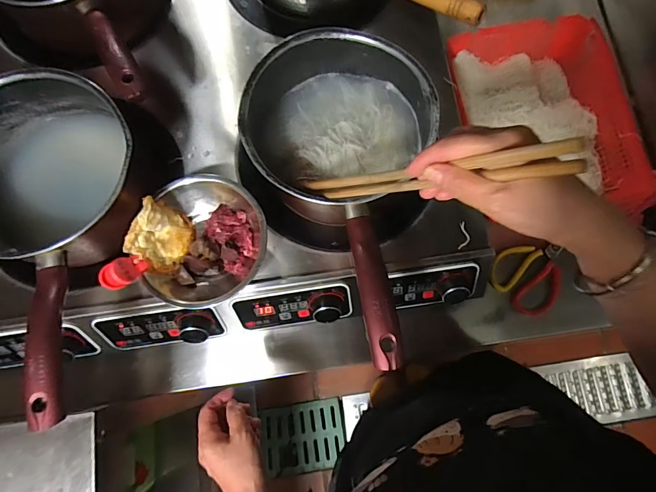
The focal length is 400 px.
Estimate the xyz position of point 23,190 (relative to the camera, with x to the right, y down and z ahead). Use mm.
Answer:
(-423, -77, 598)

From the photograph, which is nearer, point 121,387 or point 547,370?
point 547,370

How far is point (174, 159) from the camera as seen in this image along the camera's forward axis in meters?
0.617

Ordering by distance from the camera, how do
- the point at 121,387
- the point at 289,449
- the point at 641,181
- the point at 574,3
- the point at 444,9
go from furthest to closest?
the point at 289,449 → the point at 121,387 → the point at 574,3 → the point at 641,181 → the point at 444,9

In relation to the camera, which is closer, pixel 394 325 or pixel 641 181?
pixel 394 325

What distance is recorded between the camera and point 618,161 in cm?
61.6

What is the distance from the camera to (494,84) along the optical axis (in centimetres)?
68.8

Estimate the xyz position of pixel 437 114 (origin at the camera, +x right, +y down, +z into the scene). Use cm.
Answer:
(13.3, -15.8, 47.8)

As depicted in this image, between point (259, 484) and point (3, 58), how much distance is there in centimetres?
71.3

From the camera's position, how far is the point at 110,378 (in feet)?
3.087

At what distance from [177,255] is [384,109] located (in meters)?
0.348

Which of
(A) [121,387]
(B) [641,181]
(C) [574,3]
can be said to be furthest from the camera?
(A) [121,387]

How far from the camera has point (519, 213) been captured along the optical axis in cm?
25.9

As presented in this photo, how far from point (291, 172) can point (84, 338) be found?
14.56 inches

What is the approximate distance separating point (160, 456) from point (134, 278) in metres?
0.520

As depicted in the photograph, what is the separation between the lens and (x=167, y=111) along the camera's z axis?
26.51 inches

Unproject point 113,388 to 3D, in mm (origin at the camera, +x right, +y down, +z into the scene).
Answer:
(-476, 318, 943)

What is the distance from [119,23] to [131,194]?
274mm

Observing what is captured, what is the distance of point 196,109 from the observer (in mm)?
617

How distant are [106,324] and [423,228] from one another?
17.71 inches

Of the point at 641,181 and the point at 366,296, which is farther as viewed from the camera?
the point at 641,181

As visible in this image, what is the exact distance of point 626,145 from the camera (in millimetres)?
605

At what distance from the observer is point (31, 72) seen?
1.669 ft
